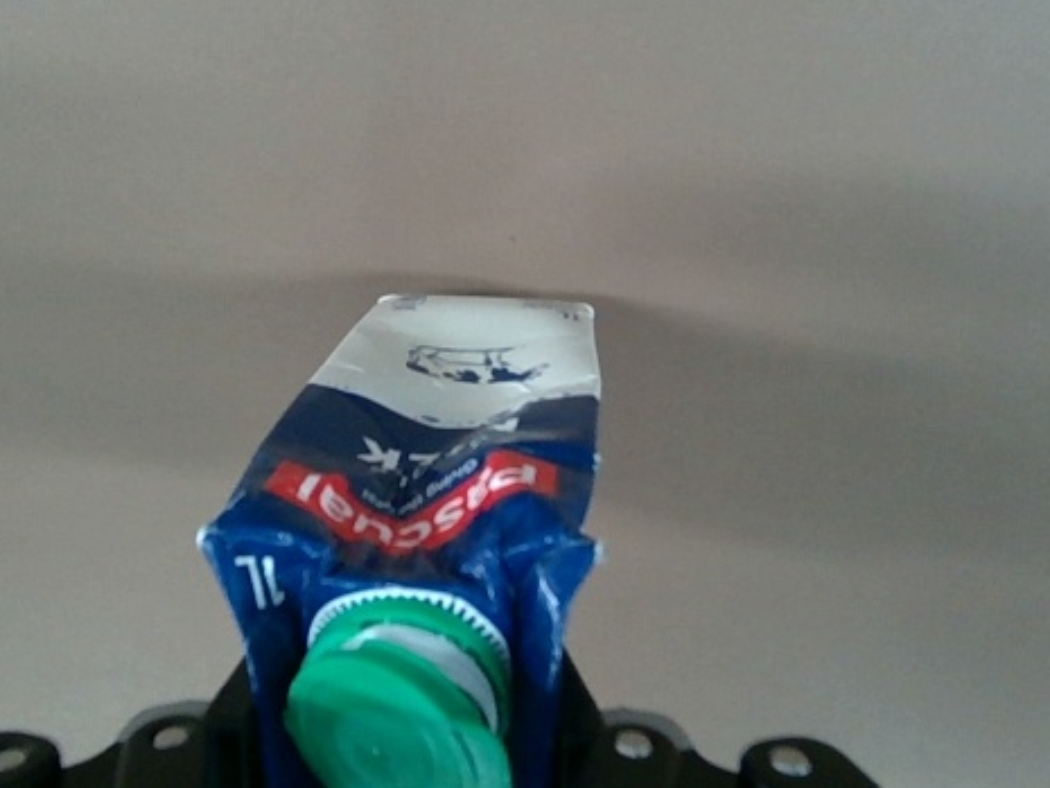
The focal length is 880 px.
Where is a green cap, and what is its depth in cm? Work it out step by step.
Pixel: (398, 703)
Endpoints: (287, 715), (506, 715)
Apparent span = 506 - 287 = 219 px
Real span ≈ 2.8 cm
Depth = focal length * real span / apparent span = 880 * 2.8 / 219 = 11.3 cm
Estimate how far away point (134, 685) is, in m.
0.436
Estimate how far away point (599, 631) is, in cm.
40.1
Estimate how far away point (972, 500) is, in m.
0.361
